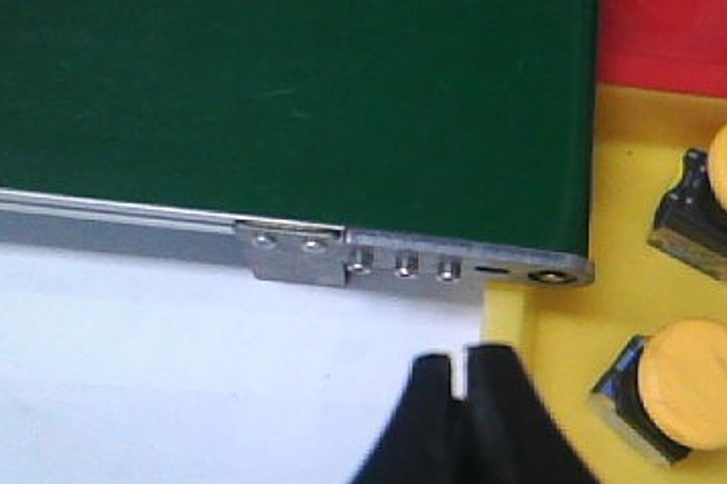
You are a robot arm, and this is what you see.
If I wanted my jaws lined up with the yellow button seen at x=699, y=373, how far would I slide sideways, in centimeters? 6.8 cm right.
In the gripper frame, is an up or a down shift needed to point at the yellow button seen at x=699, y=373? Down.
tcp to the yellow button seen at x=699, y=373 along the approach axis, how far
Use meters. 0.159 m.
